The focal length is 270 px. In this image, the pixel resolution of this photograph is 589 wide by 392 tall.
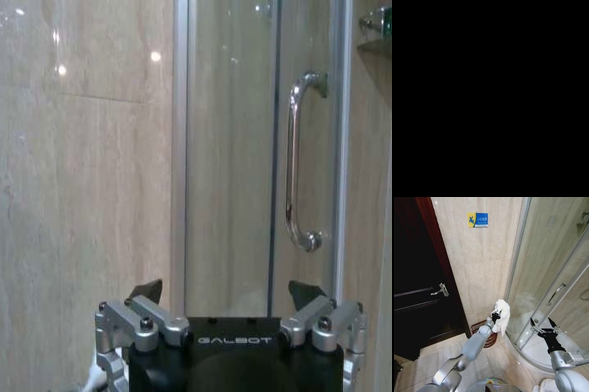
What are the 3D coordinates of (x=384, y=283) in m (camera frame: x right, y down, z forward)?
(0.724, 0.251, 0.963)

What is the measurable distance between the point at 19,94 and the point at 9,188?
148 mm

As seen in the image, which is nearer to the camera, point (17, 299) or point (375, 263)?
point (17, 299)

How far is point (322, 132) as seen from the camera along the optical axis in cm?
29.6

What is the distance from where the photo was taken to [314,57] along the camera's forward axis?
30.5cm

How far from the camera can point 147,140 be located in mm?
661

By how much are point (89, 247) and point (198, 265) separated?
26.4 cm

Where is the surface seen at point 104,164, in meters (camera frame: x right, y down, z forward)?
(-0.210, -0.055, 0.632)

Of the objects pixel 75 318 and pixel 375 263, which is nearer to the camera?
pixel 75 318

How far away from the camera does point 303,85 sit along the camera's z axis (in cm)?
29.3

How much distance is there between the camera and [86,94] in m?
0.61

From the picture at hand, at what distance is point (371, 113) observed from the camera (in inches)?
36.22

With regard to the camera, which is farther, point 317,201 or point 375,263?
point 375,263

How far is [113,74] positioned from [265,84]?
401 mm

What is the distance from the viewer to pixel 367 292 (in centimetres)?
95.9

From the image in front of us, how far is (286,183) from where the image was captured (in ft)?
0.98

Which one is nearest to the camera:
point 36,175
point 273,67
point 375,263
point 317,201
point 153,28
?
point 317,201

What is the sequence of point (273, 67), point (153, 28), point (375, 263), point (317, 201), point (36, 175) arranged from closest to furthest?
point (317, 201) < point (273, 67) < point (36, 175) < point (153, 28) < point (375, 263)

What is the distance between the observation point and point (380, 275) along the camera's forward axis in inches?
38.53

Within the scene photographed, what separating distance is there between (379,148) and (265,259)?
85.3cm

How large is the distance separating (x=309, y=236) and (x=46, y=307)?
0.58m

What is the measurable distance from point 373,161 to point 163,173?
78.3cm

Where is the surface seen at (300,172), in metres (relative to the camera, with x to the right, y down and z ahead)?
(0.122, -0.020, 0.302)
